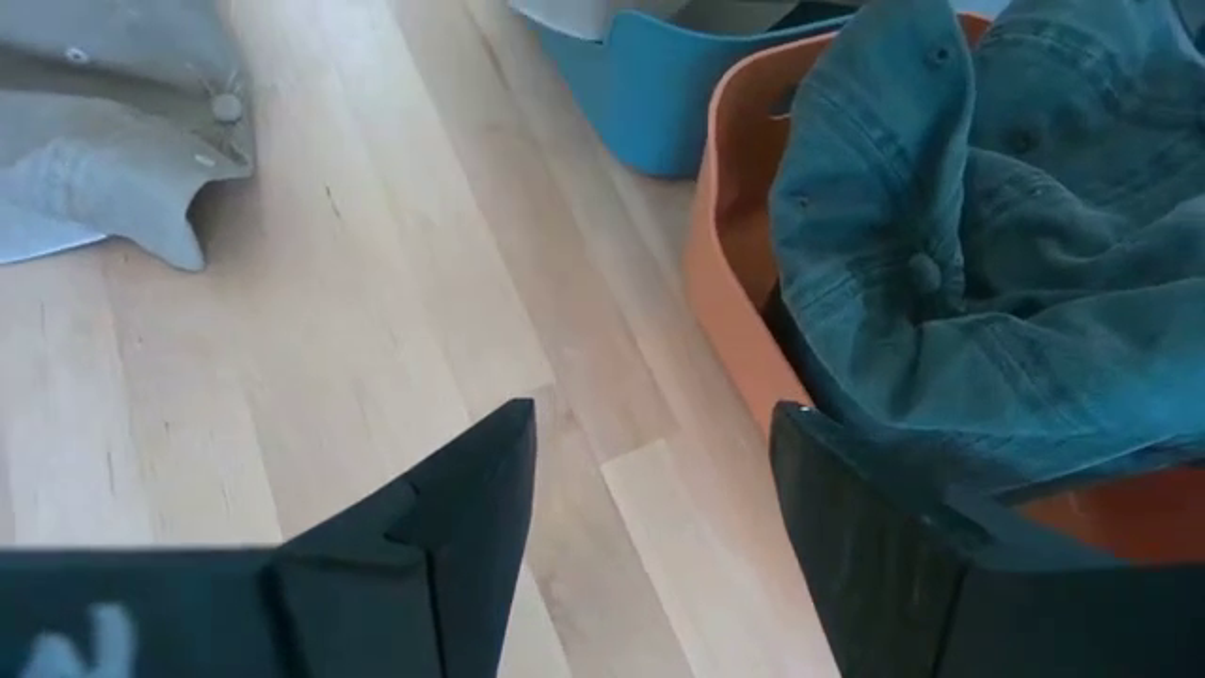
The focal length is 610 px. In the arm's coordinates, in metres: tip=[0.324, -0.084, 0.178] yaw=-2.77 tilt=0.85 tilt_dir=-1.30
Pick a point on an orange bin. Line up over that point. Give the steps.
Orange bin: pixel (725, 283)
Where the gripper would land: (576, 573)
Gap right in the picture ~ 0.059 m
Gap up in the picture ~ 0.115 m
Picture right, in the arm's axes = (cos(yaw), sin(yaw)) = (cos(-2.77), sin(-2.77)) = (-0.932, -0.363)
Picture up, in the arm's axes = (-sin(yaw), cos(yaw)) = (0.363, -0.932)
Move = gap right * picture right + gap up * picture up = 0.059 * (-0.932, -0.363) + 0.115 * (0.363, -0.932) = (-0.013, -0.129) m
New position = tip + move = (0.324, -0.084) + (-0.013, -0.129) = (0.311, -0.213) m
Distance to move = sqrt((-0.013)**2 + (-0.129)**2) = 0.130 m
Lined up before moving (within 0.02 m)? 0.130 >= 0.02, so no
